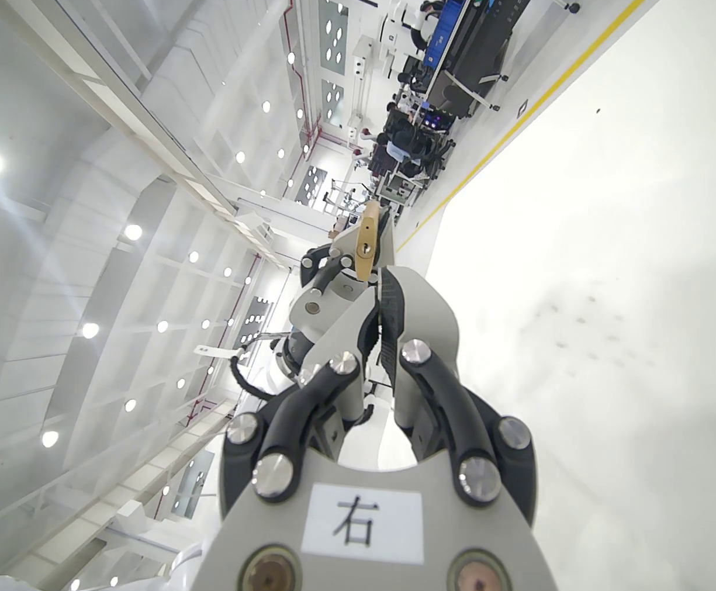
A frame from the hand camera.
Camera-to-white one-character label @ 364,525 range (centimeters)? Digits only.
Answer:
5.3
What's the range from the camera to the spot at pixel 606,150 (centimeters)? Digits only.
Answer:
26.7
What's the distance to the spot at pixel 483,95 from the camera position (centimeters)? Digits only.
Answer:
361.1
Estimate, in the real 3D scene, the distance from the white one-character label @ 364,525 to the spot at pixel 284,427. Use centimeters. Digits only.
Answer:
2.9
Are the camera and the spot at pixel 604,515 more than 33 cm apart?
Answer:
no
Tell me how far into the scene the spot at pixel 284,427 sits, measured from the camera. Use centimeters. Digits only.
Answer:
7.2
